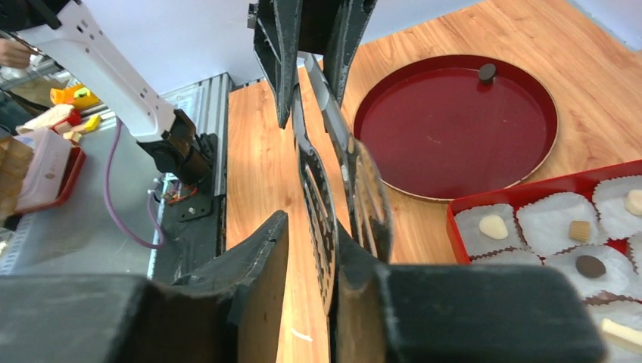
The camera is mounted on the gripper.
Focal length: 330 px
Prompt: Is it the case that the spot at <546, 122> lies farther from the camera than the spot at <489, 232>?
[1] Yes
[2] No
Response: [1] Yes

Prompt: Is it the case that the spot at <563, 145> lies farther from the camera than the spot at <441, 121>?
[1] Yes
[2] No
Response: [2] No

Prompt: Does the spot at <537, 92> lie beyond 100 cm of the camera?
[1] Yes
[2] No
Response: [2] No

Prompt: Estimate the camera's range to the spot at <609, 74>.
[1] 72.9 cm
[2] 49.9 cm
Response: [2] 49.9 cm

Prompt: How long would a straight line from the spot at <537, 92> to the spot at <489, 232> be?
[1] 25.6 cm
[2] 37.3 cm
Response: [1] 25.6 cm

